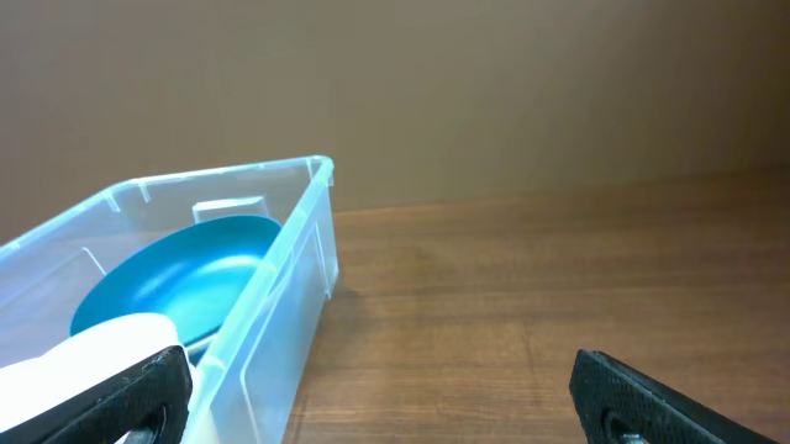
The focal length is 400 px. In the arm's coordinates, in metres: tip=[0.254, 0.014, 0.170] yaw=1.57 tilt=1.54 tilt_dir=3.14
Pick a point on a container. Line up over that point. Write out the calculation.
Container: pixel (62, 257)
Spot straight below the gripper: below the image
Error right in the image ~ -0.332 m
Error up in the image ~ 0.257 m
Image right, in the arm's axes = (cos(yaw), sin(yaw)) = (cos(1.57), sin(1.57)) = (0.001, 1.000)
Image up, in the arm's axes = (-sin(yaw), cos(yaw)) = (-1.000, 0.001)
Move = error right * image right + error up * image up = -0.332 * (0.001, 1.000) + 0.257 * (-1.000, 0.001) = (-0.257, -0.332) m
Goal = tip + move = (0.254, 0.014) + (-0.257, -0.332) = (-0.003, -0.318) m
Length of the move = sqrt((-0.257)**2 + (-0.332)**2) = 0.420 m
Lined up already (within 0.02 m)? 0.420 >= 0.02, so no
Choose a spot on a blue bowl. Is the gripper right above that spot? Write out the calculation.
Blue bowl: pixel (182, 281)
Spot straight below the gripper: below the image
Error right in the image ~ -0.253 m
Error up in the image ~ 0.293 m
Image right, in the arm's axes = (cos(yaw), sin(yaw)) = (cos(1.57), sin(1.57)) = (0.001, 1.000)
Image up, in the arm's axes = (-sin(yaw), cos(yaw)) = (-1.000, 0.001)
Move = error right * image right + error up * image up = -0.253 * (0.001, 1.000) + 0.293 * (-1.000, 0.001) = (-0.293, -0.253) m
Goal = tip + move = (0.254, 0.014) + (-0.293, -0.253) = (-0.039, -0.239) m
Length of the move = sqrt((-0.293)**2 + (-0.253)**2) = 0.387 m
Lined up (within 0.02 m)? 0.387 >= 0.02, so no
